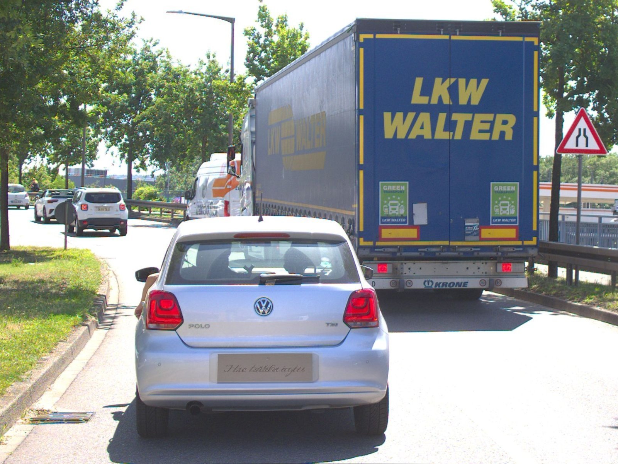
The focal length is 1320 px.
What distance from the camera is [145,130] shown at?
6956cm

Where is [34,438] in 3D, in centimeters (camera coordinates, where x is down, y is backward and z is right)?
(136, -879, -183)

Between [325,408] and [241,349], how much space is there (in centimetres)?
62

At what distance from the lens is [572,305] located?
753 inches

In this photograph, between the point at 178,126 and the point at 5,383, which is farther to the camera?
the point at 178,126

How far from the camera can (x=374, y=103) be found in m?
17.7

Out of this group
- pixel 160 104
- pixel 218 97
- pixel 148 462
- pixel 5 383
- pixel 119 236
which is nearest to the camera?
pixel 148 462

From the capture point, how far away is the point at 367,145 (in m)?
17.4

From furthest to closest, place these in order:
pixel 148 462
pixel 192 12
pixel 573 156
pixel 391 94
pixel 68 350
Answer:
pixel 192 12 → pixel 573 156 → pixel 391 94 → pixel 68 350 → pixel 148 462

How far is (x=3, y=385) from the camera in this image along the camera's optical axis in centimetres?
1004

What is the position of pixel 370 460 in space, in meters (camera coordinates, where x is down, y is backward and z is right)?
(1.38, -8.05, 0.38)

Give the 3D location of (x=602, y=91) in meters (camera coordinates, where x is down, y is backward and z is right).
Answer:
(-2.32, -21.97, 4.88)

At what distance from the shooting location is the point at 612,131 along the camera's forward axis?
22.7m

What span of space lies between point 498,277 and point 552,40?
4.97 meters

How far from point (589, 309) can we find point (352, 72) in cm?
462

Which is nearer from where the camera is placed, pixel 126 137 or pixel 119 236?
pixel 119 236

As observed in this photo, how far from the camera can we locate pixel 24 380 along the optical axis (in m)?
10.4

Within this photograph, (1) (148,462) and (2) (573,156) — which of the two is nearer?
(1) (148,462)

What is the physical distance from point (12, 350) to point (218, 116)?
44.7 meters

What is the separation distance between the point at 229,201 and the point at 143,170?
31.1 metres

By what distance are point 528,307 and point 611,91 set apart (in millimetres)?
4480

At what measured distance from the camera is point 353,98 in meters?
18.6

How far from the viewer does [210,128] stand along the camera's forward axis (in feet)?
188
